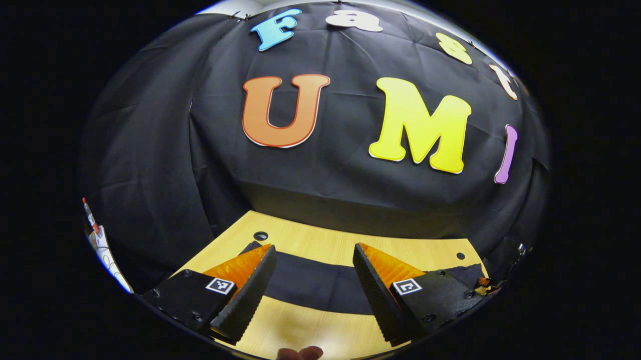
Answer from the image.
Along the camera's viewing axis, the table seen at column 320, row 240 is 561 millimetres out.
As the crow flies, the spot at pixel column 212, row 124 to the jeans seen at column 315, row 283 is 714 millimetres.
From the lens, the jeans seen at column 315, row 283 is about 360 millimetres away.
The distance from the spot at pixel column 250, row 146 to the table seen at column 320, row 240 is 463 millimetres.
